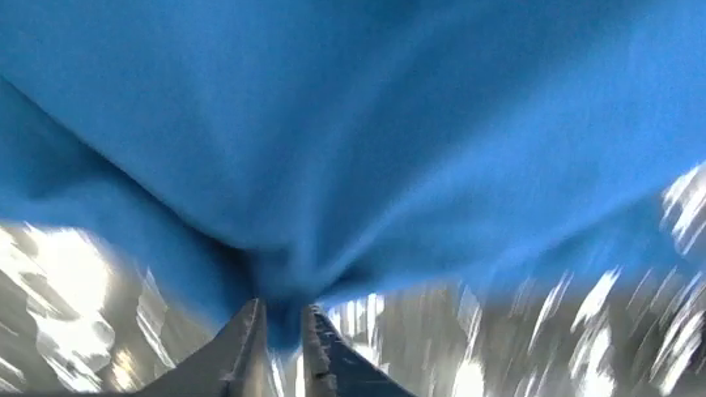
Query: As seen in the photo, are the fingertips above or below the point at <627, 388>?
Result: above
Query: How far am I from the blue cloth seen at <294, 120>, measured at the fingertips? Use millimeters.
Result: approx. 83 mm
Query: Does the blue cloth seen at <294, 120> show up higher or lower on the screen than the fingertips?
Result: higher
